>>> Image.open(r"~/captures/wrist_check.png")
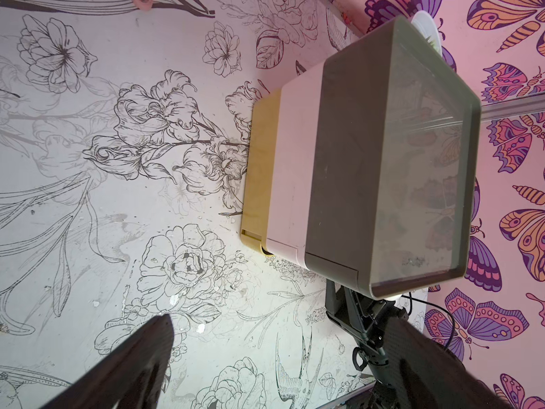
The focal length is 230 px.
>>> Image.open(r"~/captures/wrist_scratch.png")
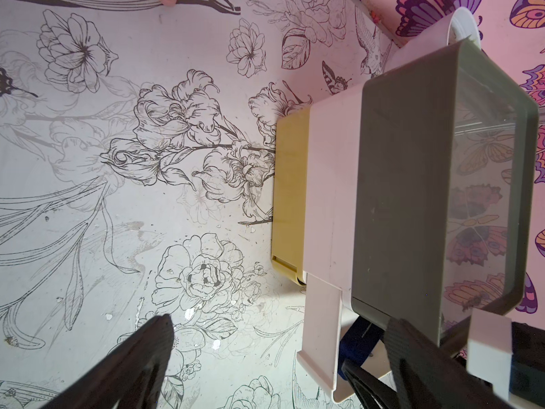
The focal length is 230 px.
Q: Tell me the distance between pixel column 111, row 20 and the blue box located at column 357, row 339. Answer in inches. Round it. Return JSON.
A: {"estimate_in": 15}
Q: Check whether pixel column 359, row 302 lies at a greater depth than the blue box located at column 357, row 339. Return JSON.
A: {"estimate": false}
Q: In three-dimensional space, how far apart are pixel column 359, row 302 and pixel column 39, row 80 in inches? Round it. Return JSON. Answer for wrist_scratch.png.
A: {"estimate_in": 13}
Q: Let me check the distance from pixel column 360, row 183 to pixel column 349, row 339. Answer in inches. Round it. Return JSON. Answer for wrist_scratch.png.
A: {"estimate_in": 6}
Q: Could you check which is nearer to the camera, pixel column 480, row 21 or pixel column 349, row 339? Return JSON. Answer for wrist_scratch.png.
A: {"estimate": "pixel column 349, row 339"}
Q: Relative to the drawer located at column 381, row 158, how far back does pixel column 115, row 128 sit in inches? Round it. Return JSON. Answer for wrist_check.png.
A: {"estimate_in": 3}
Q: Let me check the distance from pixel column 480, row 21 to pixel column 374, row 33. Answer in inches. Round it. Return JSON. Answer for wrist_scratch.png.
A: {"estimate_in": 8}
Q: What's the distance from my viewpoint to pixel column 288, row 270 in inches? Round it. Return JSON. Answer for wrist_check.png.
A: {"estimate_in": 15}
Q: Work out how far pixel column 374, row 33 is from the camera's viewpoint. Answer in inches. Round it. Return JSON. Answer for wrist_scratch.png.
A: {"estimate_in": 16}
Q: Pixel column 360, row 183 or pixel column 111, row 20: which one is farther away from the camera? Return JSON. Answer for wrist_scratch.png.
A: {"estimate": "pixel column 111, row 20"}
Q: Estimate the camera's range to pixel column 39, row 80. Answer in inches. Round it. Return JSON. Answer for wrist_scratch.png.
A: {"estimate_in": 8}
